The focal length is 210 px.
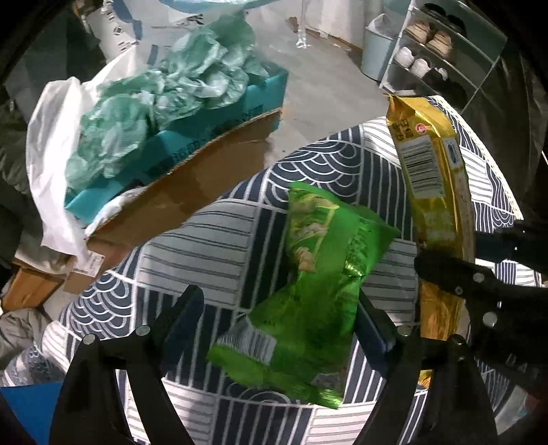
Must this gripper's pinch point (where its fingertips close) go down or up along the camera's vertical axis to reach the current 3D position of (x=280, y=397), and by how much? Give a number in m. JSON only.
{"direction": "down", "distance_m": 0.086}

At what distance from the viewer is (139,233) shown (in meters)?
0.268

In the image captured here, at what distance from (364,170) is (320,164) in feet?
0.129

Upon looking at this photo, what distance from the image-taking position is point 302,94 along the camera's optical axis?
28.90 inches

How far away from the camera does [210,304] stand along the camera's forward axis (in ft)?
0.428

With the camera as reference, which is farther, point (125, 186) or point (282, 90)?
point (282, 90)

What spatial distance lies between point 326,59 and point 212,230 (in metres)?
1.251

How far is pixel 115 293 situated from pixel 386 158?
0.251 metres

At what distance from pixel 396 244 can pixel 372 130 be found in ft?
0.352

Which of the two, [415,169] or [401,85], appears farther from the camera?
[401,85]

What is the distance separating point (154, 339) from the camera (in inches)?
2.50

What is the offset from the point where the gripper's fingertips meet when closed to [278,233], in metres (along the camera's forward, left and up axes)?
(0.011, -0.004, 0.033)

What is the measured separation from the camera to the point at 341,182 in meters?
0.153

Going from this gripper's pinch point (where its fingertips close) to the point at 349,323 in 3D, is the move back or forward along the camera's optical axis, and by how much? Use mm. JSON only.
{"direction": "back", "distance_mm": 47}

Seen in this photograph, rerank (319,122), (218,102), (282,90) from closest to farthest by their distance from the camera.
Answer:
(218,102) → (282,90) → (319,122)

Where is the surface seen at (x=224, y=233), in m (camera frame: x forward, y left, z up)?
(0.134, 0.032, -0.002)

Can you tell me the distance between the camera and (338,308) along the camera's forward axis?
8.6cm

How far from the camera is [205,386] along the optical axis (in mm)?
114

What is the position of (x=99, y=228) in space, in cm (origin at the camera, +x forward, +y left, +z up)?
(20.1, 22.0, 0.3)

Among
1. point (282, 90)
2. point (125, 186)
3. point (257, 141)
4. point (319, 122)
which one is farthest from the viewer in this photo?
point (319, 122)

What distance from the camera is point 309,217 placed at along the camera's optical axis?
0.354ft

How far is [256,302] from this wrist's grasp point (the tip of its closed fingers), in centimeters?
1.8

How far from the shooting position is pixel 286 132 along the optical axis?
651mm

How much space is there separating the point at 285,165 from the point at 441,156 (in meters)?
0.107

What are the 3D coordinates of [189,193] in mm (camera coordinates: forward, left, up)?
(293, 124, 55)

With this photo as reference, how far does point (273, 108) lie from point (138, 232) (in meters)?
0.274

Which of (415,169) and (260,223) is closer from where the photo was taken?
(415,169)
